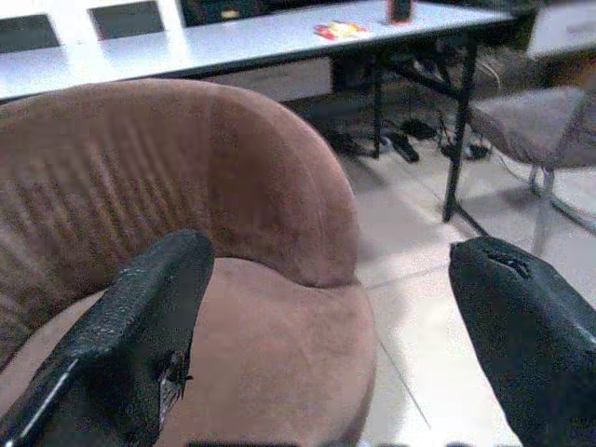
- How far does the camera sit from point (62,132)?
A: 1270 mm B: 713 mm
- B: 713 mm
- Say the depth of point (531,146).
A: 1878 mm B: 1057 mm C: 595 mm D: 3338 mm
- B: 1057 mm
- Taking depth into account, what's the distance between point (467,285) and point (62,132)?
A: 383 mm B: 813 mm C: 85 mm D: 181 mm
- B: 813 mm
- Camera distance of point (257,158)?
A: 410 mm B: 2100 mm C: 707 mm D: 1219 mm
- C: 707 mm
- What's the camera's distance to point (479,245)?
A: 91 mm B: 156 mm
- A: 91 mm
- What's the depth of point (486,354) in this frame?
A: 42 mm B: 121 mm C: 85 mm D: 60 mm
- C: 85 mm
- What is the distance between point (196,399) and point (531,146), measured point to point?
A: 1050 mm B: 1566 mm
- A: 1050 mm
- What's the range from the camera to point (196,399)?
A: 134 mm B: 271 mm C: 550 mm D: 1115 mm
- C: 550 mm
